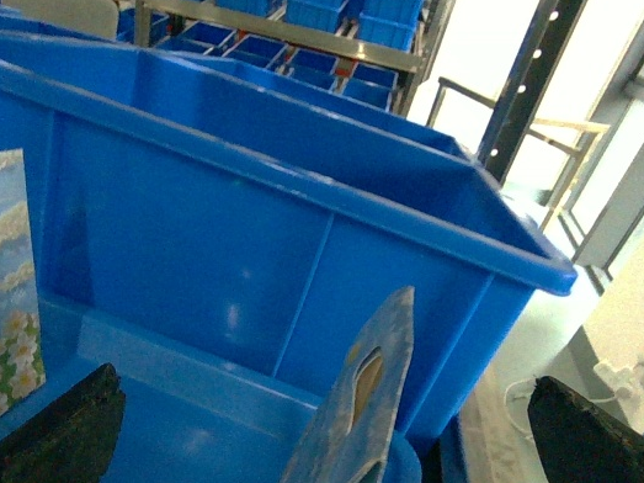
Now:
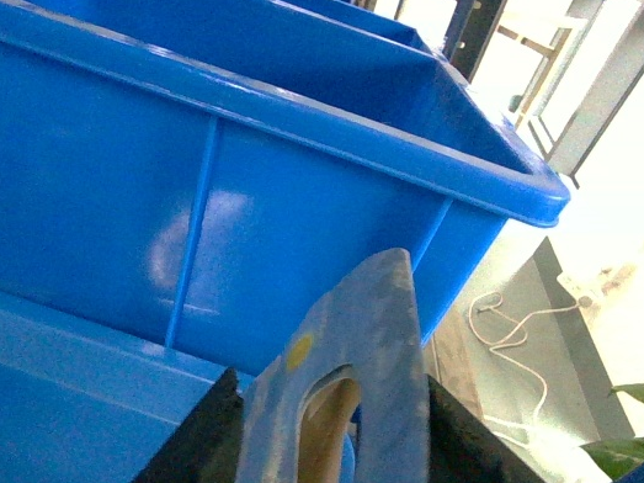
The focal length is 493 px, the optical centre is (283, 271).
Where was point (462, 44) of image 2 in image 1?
[495, 152]
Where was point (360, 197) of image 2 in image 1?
[428, 272]
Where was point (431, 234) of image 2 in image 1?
[478, 299]
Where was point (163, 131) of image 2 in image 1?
[294, 221]
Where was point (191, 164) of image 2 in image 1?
[311, 244]
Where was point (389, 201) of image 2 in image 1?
[449, 275]
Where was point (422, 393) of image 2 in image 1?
on the gripper
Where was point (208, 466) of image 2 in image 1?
on the gripper
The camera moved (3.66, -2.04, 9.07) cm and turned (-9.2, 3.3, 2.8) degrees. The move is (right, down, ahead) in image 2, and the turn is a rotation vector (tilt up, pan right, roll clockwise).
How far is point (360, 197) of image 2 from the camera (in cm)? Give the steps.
In image 1: (428, 272)
Lens distortion: small
Without the rotation = (428, 272) rotated by (9.2, -3.3, -2.8) degrees = (397, 186)
Parallax in x = 397 − 360 = 37 px
Pixels from centre = 397 − 283 = 114 px
Depth = (focal length × move right − pixels from centre × move ahead) / parallax = (493 × 3.66 − 114 × 9.07) / 37 = (1804.38 − 1033.98) / 37 = 770.4 / 37 = 20.8 cm
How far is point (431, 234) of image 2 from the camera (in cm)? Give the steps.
In image 1: (478, 299)
Lens distortion: small
Without the rotation = (478, 299) rotated by (9.2, -3.3, -2.8) degrees = (446, 211)
Parallax in y = 211 − 234 = -23 px
Pixels from centre = 211 − 271 = -60 px
Depth = (focal length × move down − pixels from centre × move ahead) / parallax = (493 × (-2.04) − (-60) × 9.07) / (-23) = (-1005.72 − (-544.2)) / (-23) = -461.52 / (-23) = 20.1 cm
